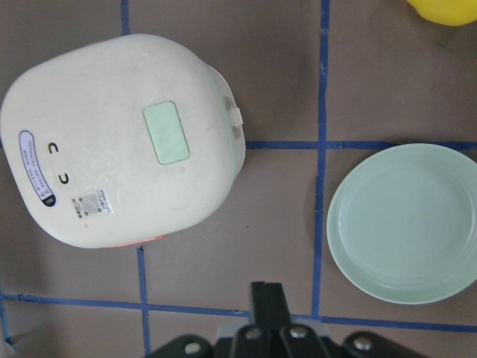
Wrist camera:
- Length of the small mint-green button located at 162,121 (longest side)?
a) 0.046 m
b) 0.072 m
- a
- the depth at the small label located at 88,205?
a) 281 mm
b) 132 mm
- a
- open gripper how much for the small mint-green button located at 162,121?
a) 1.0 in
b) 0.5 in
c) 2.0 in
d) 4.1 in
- a
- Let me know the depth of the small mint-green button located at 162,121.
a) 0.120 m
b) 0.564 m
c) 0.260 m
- c
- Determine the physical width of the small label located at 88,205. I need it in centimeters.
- 1.8 cm
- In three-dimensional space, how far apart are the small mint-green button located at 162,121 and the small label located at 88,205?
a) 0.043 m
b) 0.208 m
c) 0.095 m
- c
